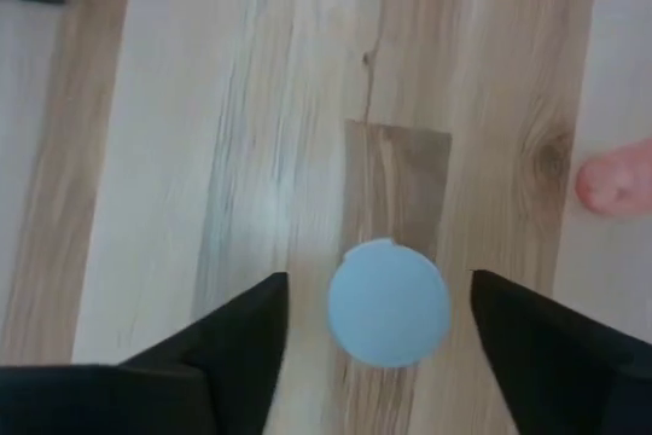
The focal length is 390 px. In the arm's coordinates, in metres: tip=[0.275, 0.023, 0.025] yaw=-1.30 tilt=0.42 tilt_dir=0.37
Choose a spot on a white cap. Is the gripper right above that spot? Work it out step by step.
White cap: pixel (390, 301)
Where the gripper would land: (380, 290)
Gap right in the picture ≈ 0.001 m
Gap up in the picture ≈ 0.000 m
Picture right, in the arm's axes = (cos(yaw), sin(yaw)) = (cos(-1.30), sin(-1.30)) = (0.267, -0.964)
Picture up, in the arm's axes = (-sin(yaw), cos(yaw)) = (0.964, 0.267)
Move = gap right × picture right + gap up × picture up = 0.001 × (0.267, -0.964) + 0.000 × (0.964, 0.267) = (0.000, -0.001) m
Goal = tip + move = (0.275, 0.023) + (0.000, -0.001) = (0.275, 0.022) m
Length of the move = √(0.000² + (-0.001)²) = 0.001 m
Lined up (within 0.02 m)? 0.001 < 0.02, so yes
